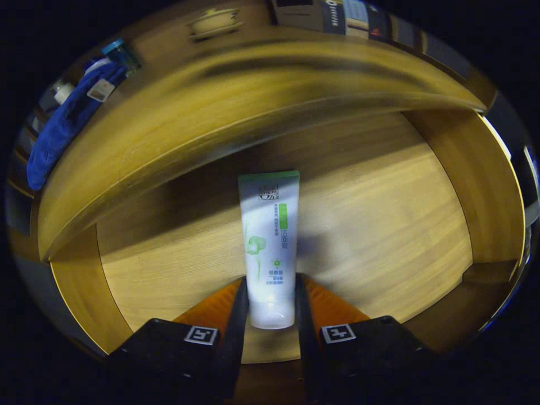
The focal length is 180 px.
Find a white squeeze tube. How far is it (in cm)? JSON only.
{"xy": [269, 189], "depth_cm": 13.3}
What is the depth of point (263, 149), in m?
0.16
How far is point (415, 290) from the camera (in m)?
0.14
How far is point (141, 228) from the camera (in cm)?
17.1
